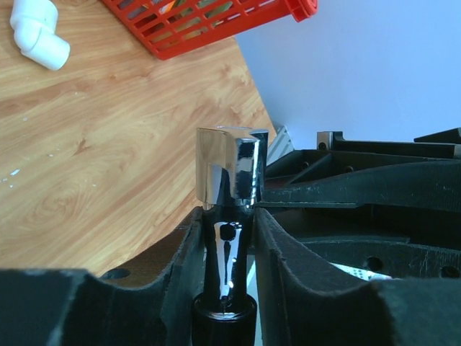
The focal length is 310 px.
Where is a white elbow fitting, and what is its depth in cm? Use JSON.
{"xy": [42, 46], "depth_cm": 29.5}
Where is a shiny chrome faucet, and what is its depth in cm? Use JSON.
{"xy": [231, 147], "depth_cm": 11.3}
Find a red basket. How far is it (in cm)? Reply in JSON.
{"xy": [176, 25], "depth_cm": 40.8}
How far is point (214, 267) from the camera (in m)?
0.115
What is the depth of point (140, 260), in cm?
8.5
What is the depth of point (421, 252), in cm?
14.5
